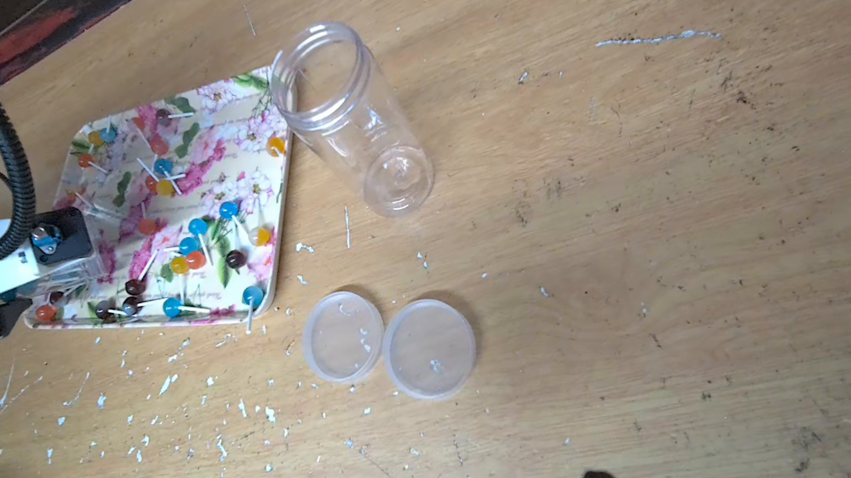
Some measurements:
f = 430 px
To reach the lid at (429, 336), which way would the flowered tray at (215, 131) need to slide across the image, right or left? right
From this view, does the lid at (429, 336) appear narrower than 9 centimeters? Reply YES or NO. YES.
If the robot picked up the flowered tray at (215, 131) and carried it to the lid at (429, 336), would that object end up farther from the camera or closer to it than where it started? closer
As the frame is displayed, does the flowered tray at (215, 131) sit down or up from the lid at (429, 336)? up
